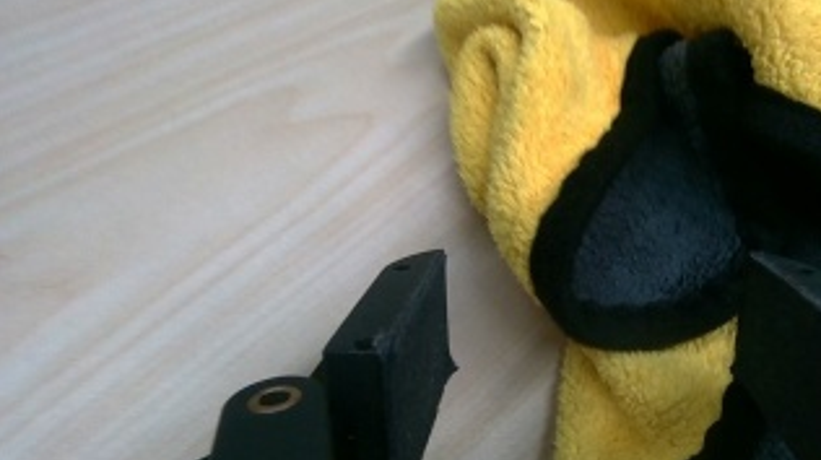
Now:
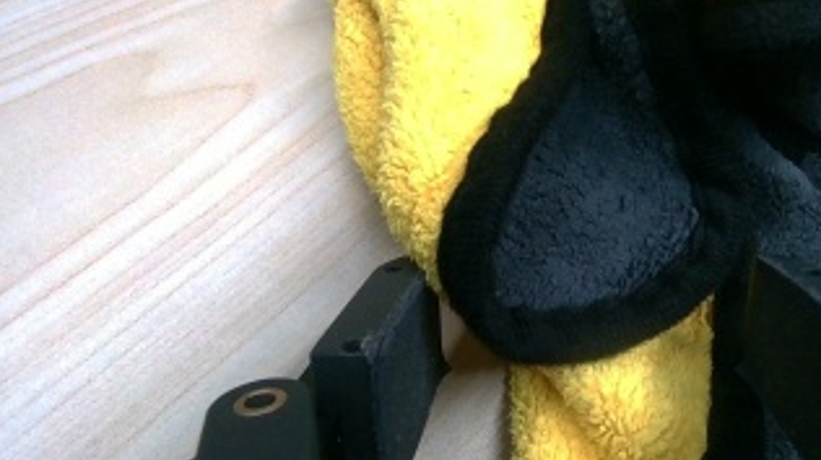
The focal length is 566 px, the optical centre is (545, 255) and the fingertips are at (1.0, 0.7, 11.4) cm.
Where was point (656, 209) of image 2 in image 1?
[705, 234]
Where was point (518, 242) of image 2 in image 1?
[590, 250]
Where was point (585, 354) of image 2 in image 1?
[638, 344]
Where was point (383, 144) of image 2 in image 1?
[497, 164]
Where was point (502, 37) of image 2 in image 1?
[591, 92]
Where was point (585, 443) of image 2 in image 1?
[620, 415]
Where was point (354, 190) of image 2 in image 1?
[454, 204]
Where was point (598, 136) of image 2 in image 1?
[661, 173]
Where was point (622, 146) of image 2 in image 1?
[680, 183]
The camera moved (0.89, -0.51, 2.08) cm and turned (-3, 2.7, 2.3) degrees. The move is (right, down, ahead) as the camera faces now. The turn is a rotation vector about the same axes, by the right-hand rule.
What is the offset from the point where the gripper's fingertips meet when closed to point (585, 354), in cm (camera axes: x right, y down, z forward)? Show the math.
Same point in image 1: (638, 344)
Lens distortion: small
Corrected for the turn = (638, 344) rotated by (3, -2.7, -2.3) degrees = (613, 310)
Parallax in y = 310 − 354 = -44 px
Pixels from centre = 310 − 255 = 55 px
Depth = (focal length × move down − pixels from centre × move ahead) ÷ parallax = (566 × (-0.51) − 55 × 2.08) ÷ (-44) = (-288.66 − 114.4) ÷ (-44) = -403.06 ÷ (-44) = 9.2 cm
Right of the camera = (x − centre x) × depth ÷ focal length = (585 − 545) × 9.2 ÷ 566 = 0.7 cm
Down from the camera = (y − centre y) × depth ÷ focal length = (354 − 255) × 9.2 ÷ 566 = 1.6 cm
From the fingertips = (right, down, depth) − fingertips = (0.7, 1.6, 9.2) − (1.0, 0.7, 11.4) = (-0.3, 0.9, -2.2) cm
Between the fingers? yes
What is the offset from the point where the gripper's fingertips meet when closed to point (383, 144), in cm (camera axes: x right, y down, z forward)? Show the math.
Same point in image 1: (497, 164)
Lens distortion: small
Corrected for the turn = (497, 164) rotated by (3, -2.7, -2.3) degrees = (465, 135)
Parallax in x = 465 − 383 = 82 px
Pixels from centre = 465 − 545 = -80 px
Depth = (focal length × move right − pixels from centre × move ahead) ÷ parallax = (566 × 0.89 − (-80) × 2.08) ÷ 82 = (503.74 − (-166.4)) ÷ 82 = 670.14 ÷ 82 = 8.2 cm
Right of the camera = (x − centre x) × depth ÷ focal length = (383 − 545) × 8.2 ÷ 566 = -2.3 cm
Down from the camera = (y − centre y) × depth ÷ focal length = (144 − 255) × 8.2 ÷ 566 = -1.6 cm
From the fingertips = (right, down, depth) − fingertips = (-2.3, -1.6, 8.2) − (1.0, 0.7, 11.4) = (-3.3, -2.3, -3.2) cm
Between the fingers? no
